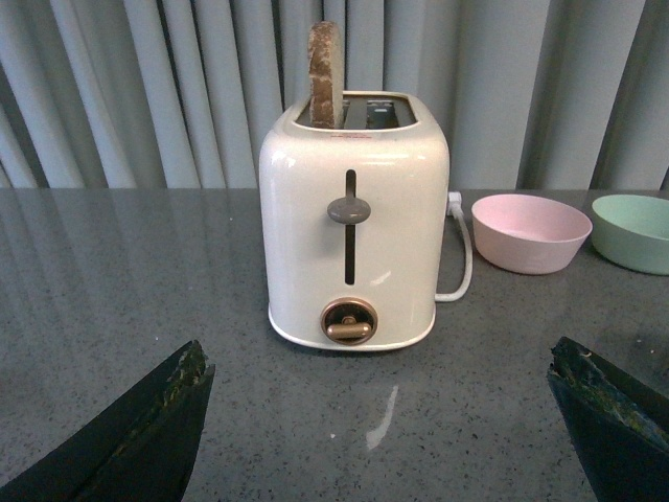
1. Robot self-check: advance 30 cm in gripper direction; still short of the toaster? (Y/N)
N
2. Is the gap between the fingertips and the green bowl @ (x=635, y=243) smaller than 80 cm? (Y/N)
Y
3. Gripper aimed at the toaster, within 4 cm? (Y/N)
Y
